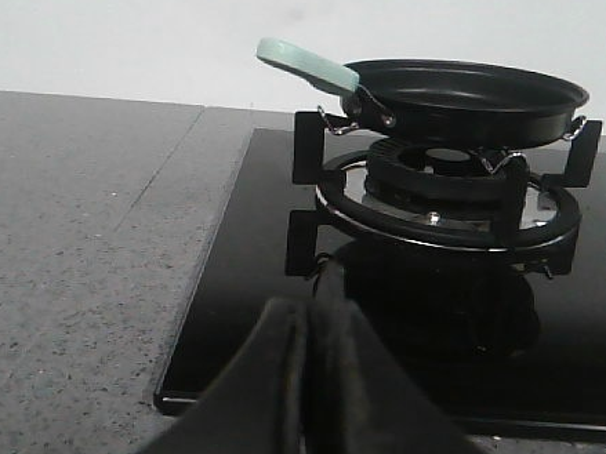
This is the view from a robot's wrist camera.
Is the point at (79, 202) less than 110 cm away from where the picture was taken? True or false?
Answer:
True
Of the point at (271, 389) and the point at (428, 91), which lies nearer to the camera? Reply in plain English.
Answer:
The point at (271, 389), I think.
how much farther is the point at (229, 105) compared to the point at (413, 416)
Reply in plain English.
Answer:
Around 65.3 cm deeper.
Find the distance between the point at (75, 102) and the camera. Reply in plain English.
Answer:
Roughly 70.6 cm.
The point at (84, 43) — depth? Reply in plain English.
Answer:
Roughly 70.9 cm from the viewpoint.
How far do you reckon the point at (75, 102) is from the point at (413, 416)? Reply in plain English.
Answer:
About 68.9 cm, straight-line.
